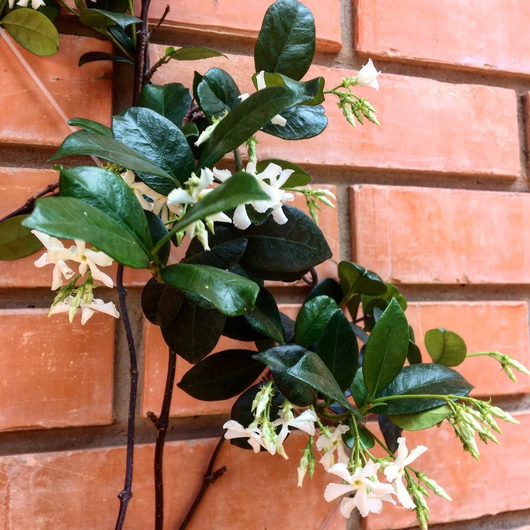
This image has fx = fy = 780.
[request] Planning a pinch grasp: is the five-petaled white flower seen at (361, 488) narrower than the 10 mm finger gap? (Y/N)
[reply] N
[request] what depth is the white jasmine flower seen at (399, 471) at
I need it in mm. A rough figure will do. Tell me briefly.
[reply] Approximately 412 mm.
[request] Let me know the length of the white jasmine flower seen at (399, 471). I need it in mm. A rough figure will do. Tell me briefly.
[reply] Approximately 35 mm.
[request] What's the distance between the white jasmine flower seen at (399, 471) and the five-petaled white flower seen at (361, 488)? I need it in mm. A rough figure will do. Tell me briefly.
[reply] Approximately 23 mm.
